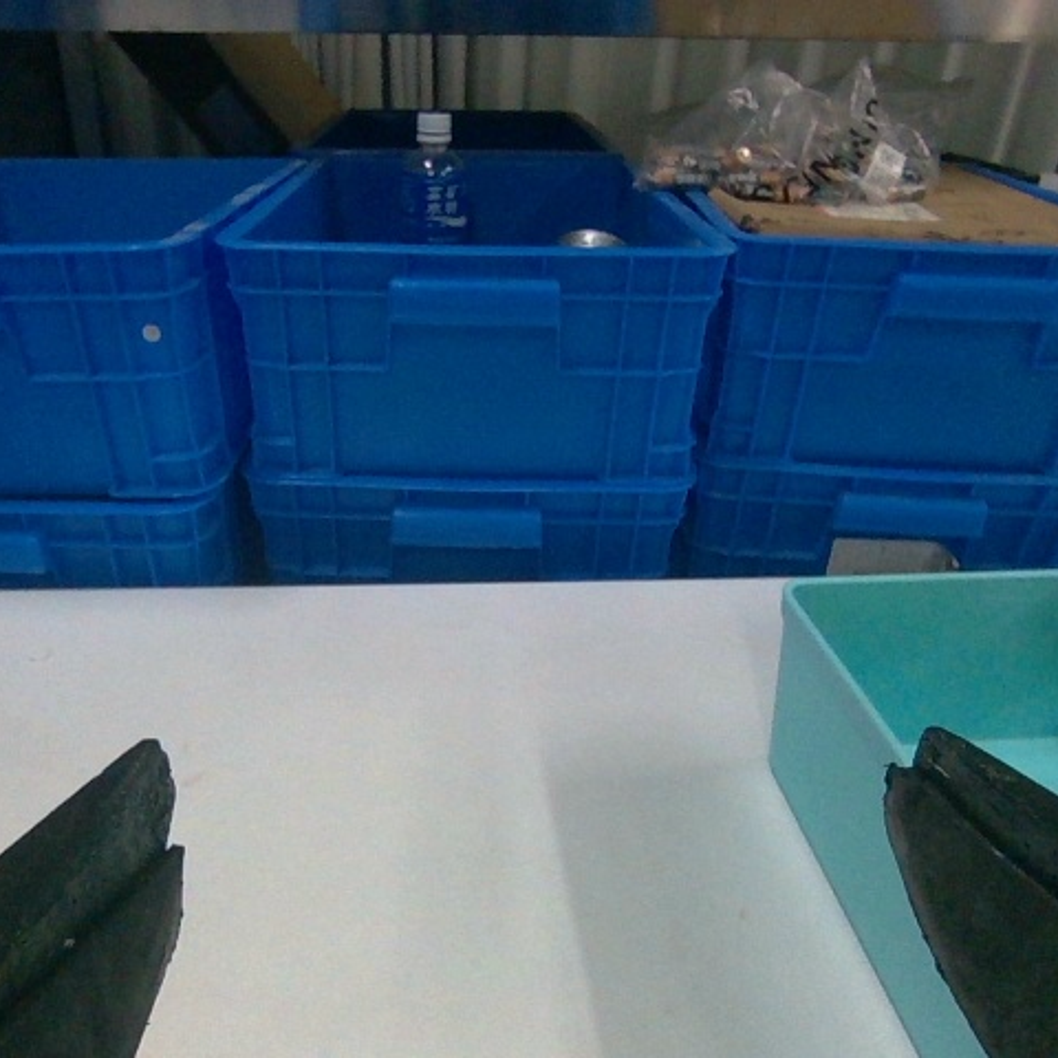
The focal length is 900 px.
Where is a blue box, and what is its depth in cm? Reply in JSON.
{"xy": [512, 353], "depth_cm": 56.5}
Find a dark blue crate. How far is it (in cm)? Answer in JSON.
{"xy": [858, 351], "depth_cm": 60.1}
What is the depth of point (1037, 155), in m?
2.005
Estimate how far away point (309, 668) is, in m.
0.517
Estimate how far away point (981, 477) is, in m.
0.637
